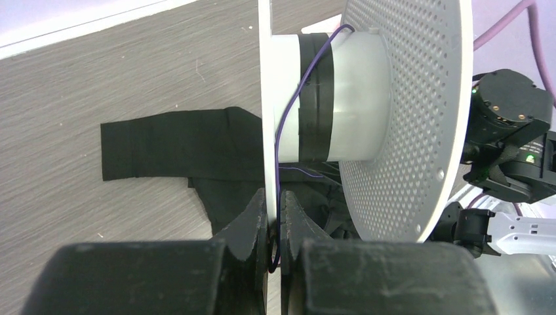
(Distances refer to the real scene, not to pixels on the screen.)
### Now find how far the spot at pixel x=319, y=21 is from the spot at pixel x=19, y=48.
0.641 m

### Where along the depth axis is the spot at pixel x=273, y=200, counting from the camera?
0.113 m

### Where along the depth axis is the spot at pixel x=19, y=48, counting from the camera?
0.522 m

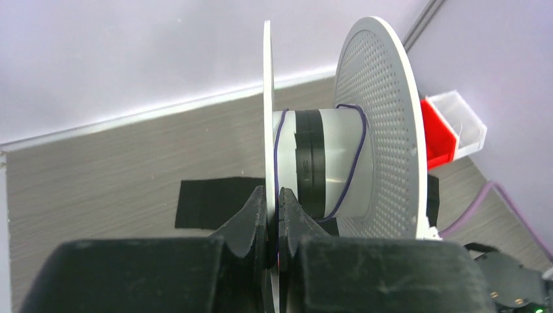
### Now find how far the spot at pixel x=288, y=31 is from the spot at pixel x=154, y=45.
0.314 m

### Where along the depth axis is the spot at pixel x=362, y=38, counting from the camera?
0.177 m

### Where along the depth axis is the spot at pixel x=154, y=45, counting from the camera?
0.574 m

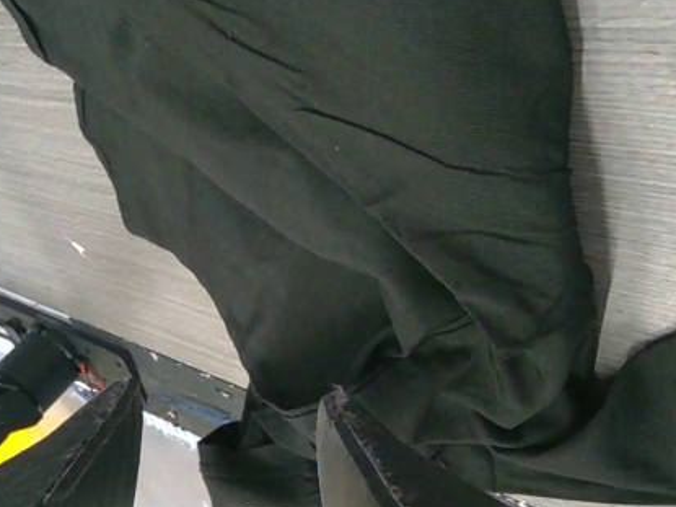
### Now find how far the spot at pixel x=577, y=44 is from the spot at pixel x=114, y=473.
0.193 m

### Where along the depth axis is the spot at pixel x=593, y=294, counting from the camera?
0.273 m

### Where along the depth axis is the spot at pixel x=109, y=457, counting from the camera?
0.106 m

